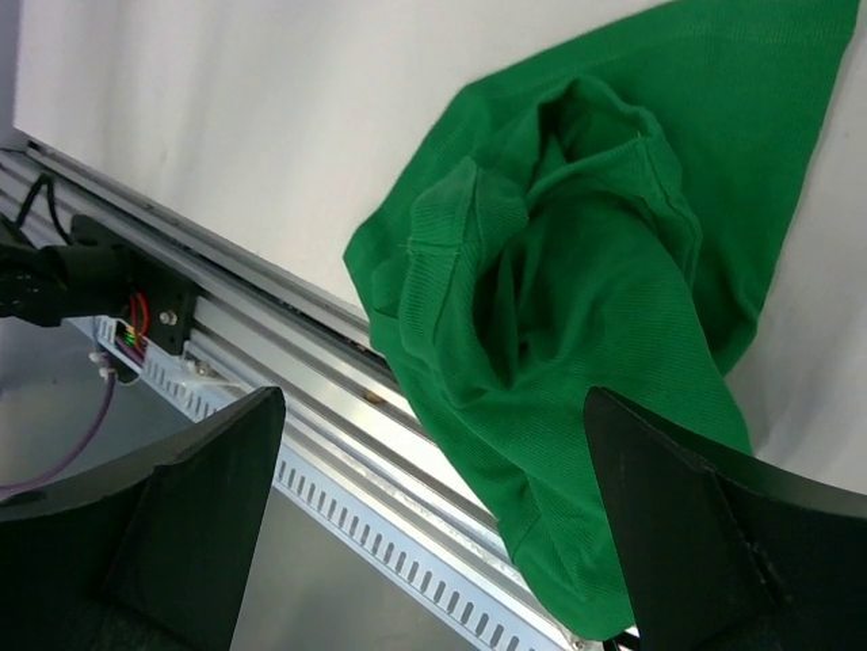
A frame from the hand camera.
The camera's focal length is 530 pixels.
the green garment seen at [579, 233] left-right offset from the gripper axis (metres)	right 0.063
the green garment distance along gripper axis (metres)	0.098
